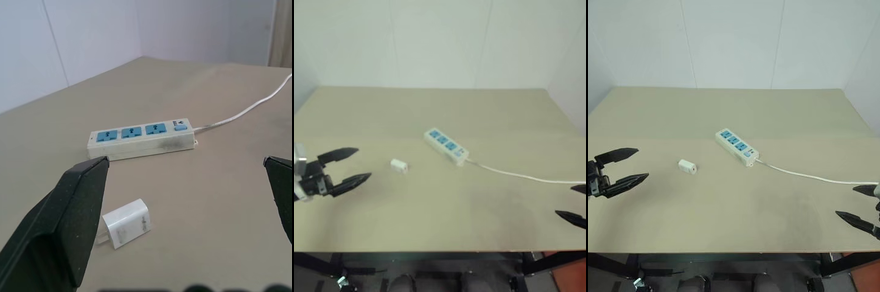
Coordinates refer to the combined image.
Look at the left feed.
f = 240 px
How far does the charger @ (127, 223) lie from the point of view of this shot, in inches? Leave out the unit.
9.8
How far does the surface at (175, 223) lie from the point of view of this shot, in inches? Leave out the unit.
10.8
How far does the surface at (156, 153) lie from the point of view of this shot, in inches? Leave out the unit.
15.6
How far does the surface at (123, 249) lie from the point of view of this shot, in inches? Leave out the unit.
10.1
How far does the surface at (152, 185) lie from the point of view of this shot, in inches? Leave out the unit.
13.2
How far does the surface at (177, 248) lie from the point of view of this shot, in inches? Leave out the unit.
9.7
